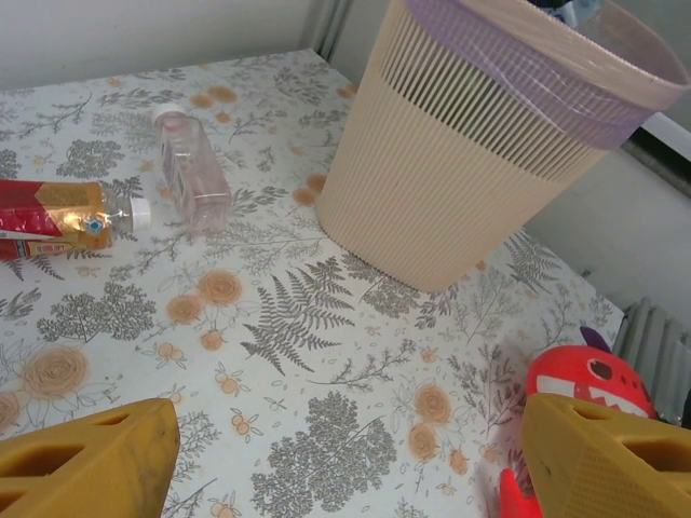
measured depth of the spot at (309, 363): 15.6 inches
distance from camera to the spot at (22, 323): 12.9 inches
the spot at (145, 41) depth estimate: 23.7 inches
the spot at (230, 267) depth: 16.9 inches
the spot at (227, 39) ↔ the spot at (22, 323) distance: 22.5 inches
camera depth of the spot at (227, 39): 27.9 inches
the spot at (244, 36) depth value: 28.8 inches
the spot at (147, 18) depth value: 22.9 inches
